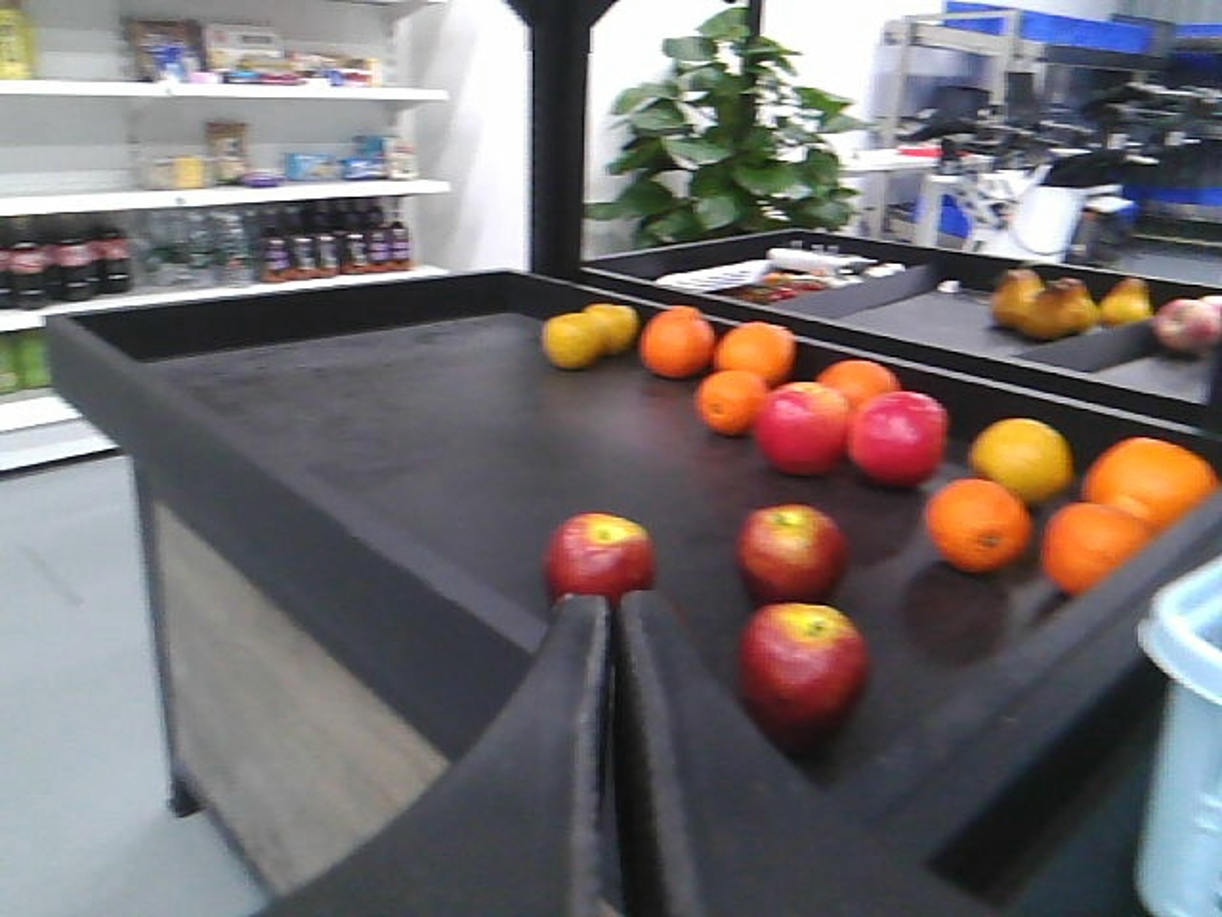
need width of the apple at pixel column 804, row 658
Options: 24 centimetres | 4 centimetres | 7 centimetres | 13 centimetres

7 centimetres

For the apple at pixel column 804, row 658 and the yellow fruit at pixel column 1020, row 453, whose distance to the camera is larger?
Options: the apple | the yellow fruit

the yellow fruit

